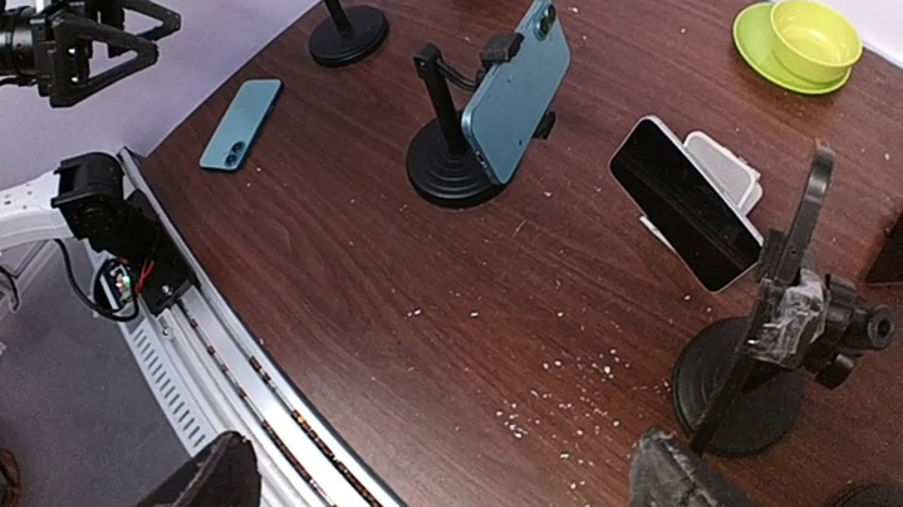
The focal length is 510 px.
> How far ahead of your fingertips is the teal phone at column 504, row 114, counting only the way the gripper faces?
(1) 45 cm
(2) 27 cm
2
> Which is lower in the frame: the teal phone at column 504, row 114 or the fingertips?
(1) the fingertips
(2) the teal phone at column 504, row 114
1
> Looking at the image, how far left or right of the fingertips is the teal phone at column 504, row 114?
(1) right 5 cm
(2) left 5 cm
1
